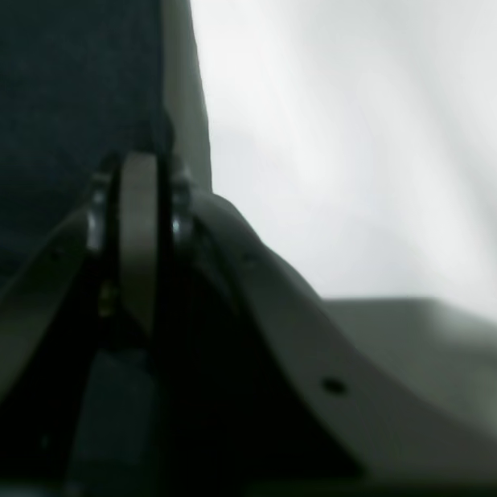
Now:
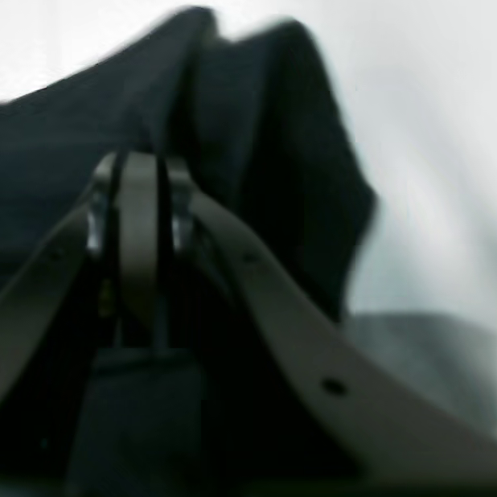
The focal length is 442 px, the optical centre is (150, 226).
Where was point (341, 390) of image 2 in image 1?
on the gripper
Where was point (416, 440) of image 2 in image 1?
on the gripper
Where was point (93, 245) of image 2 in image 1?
on the gripper
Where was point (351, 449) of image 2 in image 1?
on the gripper
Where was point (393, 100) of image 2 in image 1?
out of view
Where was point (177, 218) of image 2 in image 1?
on the gripper
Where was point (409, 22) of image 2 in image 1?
out of view
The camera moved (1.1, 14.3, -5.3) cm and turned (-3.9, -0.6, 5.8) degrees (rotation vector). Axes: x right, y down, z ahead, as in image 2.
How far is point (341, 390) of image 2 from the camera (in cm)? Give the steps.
In image 1: it moves with the camera, so can't triangulate
Estimated depth ~ 5.8 cm
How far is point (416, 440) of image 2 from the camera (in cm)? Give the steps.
In image 1: it moves with the camera, so can't triangulate
Estimated depth ~ 4.9 cm
